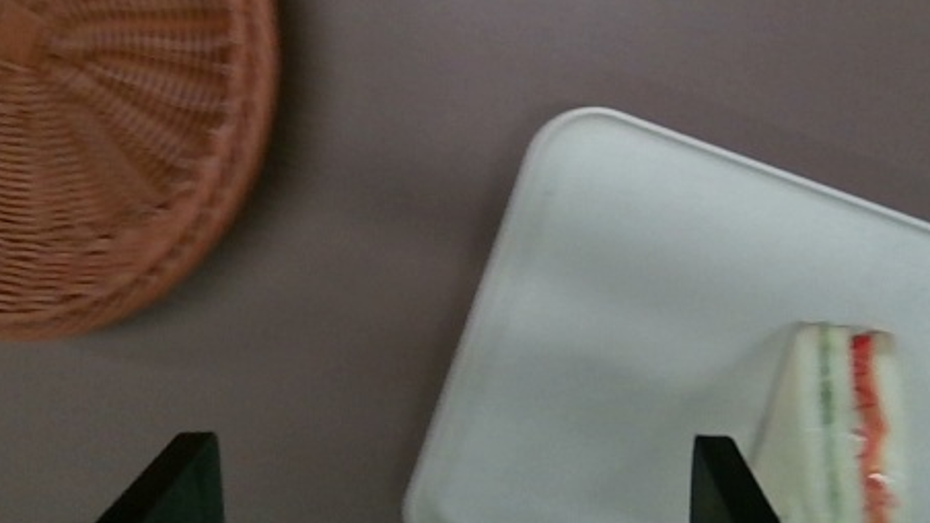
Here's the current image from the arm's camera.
Query: In the wrist camera image, what side-to-side and up-down translation aligns the tool tip with the basket at [70, 44]?
Result: Left by 8.4 inches and up by 3.3 inches
Query: How far does the camera sit from the basket at [70, 44]?
Result: About 15.7 inches
